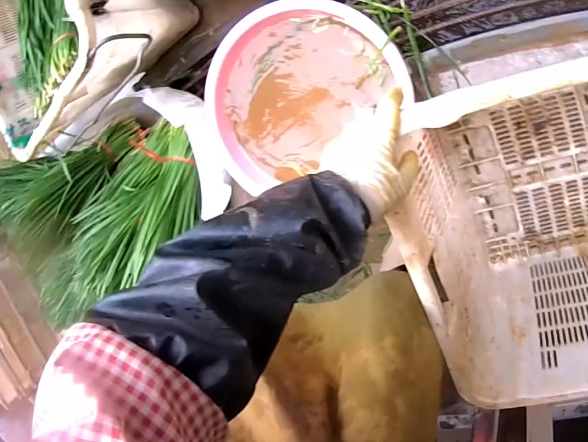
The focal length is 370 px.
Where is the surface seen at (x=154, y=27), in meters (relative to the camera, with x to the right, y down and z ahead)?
(-0.278, -0.390, 0.631)

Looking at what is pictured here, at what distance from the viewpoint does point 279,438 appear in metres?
0.368

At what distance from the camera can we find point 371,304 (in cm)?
46.6

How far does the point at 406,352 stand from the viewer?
0.394 m

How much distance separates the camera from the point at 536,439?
45.7 cm

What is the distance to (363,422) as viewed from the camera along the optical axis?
356mm

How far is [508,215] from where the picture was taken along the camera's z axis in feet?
2.224

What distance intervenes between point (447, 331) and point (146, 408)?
1.356 ft

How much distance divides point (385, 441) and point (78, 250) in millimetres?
844

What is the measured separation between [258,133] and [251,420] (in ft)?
1.733

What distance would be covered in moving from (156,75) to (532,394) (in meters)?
1.095

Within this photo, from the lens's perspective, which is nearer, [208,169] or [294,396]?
[294,396]

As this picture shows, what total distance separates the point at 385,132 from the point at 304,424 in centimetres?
31.4

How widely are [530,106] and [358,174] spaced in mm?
458

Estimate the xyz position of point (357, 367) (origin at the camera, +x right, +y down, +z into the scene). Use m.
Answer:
(0.074, 0.173, 0.415)

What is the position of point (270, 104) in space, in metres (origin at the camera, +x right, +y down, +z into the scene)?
(-0.046, -0.224, 0.693)

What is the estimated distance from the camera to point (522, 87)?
11.04 inches

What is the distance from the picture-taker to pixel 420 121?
0.343 metres

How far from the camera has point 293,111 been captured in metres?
0.683
